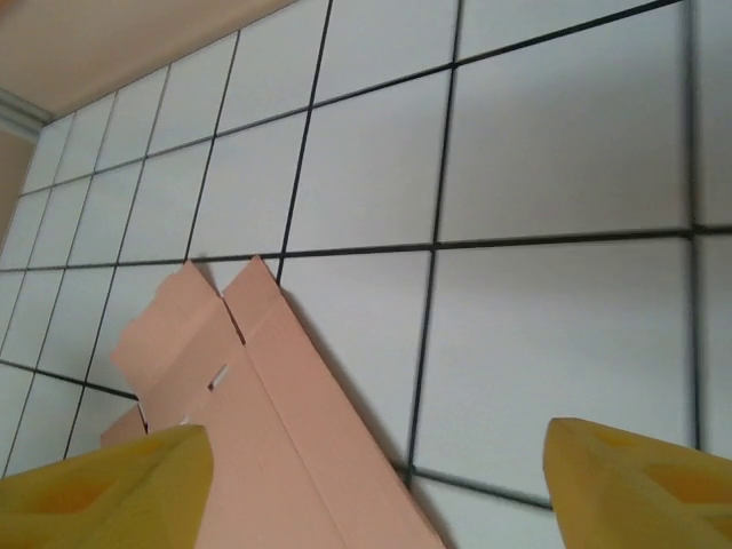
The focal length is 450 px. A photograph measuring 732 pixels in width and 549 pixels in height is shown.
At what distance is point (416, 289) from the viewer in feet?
0.69

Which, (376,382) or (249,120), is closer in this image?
(376,382)

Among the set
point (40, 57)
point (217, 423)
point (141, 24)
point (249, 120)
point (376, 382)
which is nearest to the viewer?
point (376, 382)

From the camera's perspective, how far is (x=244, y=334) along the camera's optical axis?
271mm

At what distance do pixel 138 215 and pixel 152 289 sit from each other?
8.2 cm

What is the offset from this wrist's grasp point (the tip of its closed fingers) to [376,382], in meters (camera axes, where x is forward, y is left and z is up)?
(0.118, -0.003, -0.014)

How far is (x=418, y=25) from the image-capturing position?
256 millimetres

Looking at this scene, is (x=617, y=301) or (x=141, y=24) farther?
(x=141, y=24)

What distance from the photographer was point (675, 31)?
0.18m

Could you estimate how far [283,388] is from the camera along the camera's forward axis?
0.793 ft

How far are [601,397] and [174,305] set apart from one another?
0.27 m

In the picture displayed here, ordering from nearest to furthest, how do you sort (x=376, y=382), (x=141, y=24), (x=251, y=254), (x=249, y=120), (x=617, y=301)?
(x=617, y=301), (x=376, y=382), (x=251, y=254), (x=249, y=120), (x=141, y=24)

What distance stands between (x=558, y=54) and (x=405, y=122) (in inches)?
3.11

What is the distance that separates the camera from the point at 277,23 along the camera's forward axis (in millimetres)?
340

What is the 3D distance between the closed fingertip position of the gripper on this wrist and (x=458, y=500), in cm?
10.4

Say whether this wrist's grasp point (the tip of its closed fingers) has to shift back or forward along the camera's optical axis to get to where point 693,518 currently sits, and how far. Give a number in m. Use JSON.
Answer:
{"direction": "back", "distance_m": 0.037}

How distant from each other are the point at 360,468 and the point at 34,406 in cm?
35.6

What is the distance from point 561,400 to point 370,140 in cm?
16.7

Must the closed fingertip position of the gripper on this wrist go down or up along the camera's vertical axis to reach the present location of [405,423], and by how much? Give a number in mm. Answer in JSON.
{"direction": "down", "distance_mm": 29}

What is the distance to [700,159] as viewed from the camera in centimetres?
16.0

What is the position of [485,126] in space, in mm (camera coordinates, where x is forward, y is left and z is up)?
(214, -57, 73)

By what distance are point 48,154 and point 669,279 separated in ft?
2.17

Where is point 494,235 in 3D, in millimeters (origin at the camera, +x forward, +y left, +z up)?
(197, -56, 19)

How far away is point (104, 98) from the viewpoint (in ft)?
1.64

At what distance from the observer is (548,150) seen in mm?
193

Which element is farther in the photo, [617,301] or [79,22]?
[79,22]

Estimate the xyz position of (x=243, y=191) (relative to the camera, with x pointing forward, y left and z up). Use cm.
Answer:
(30.8, 8.4, 6.0)
